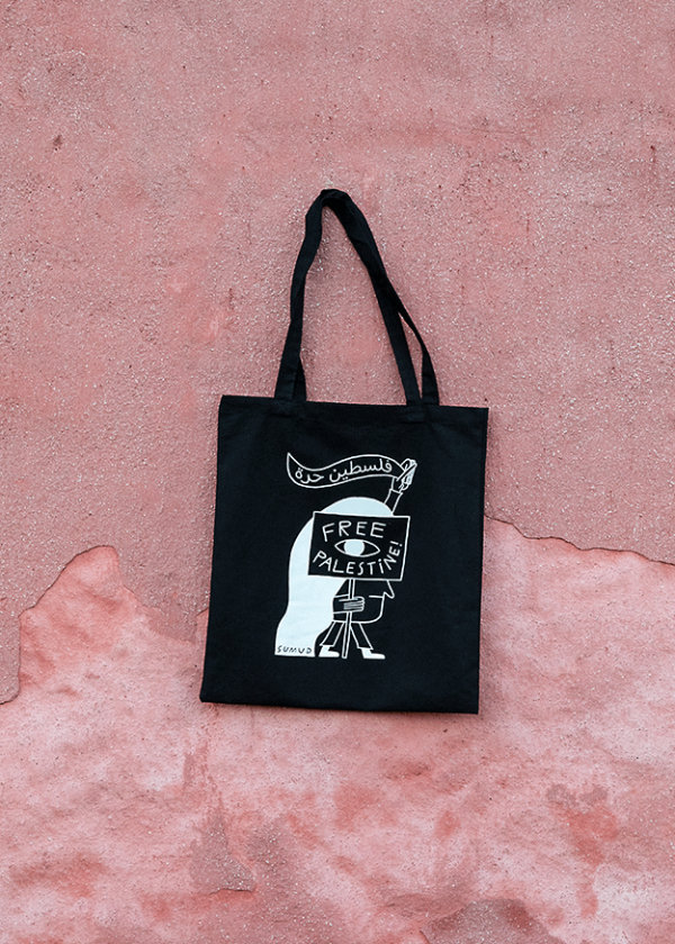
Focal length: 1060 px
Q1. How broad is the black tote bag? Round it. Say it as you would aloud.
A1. thirty-six centimetres

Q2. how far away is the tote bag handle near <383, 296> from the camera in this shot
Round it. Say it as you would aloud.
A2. one hundred forty-seven centimetres

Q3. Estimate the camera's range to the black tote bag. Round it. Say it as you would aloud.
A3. one hundred forty-five centimetres

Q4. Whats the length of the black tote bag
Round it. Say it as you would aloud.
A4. seventy centimetres

